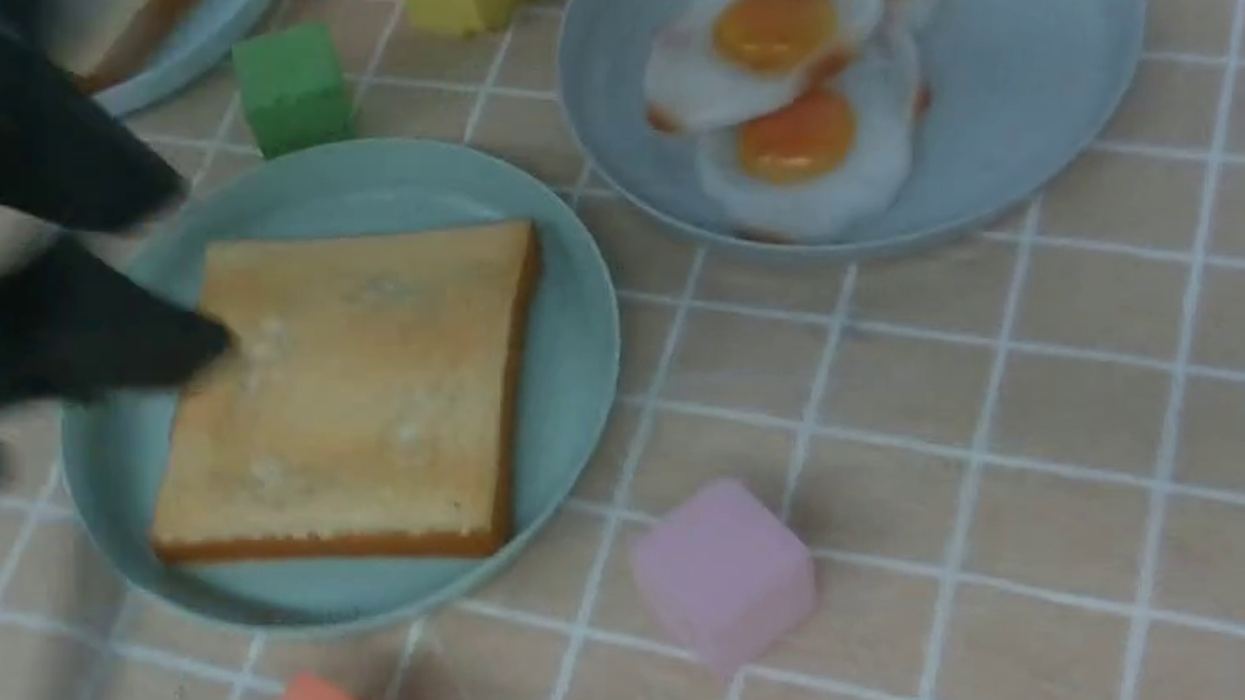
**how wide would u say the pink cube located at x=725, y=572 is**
0.043 m

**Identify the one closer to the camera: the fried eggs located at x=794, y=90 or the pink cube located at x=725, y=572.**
The pink cube

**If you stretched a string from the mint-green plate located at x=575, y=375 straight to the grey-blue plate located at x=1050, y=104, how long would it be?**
0.174 m

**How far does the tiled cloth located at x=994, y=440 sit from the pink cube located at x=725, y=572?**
0.099 m

